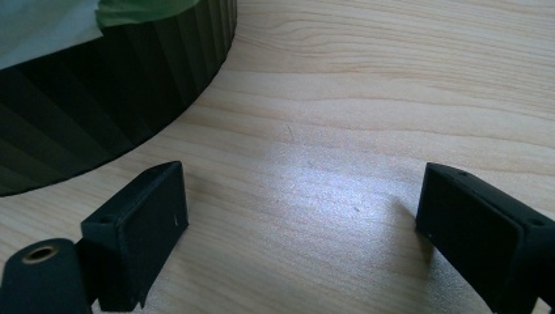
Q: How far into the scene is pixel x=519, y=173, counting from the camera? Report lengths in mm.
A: Approximately 110 mm.
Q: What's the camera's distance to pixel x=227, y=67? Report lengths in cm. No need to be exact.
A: Approximately 14 cm.
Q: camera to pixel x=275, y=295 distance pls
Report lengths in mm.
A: Approximately 89 mm.
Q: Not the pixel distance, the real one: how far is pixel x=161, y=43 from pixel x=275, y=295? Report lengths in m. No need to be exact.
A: Approximately 0.09 m.
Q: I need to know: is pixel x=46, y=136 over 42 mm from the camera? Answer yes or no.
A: Yes.
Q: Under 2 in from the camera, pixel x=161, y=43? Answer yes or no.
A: No.
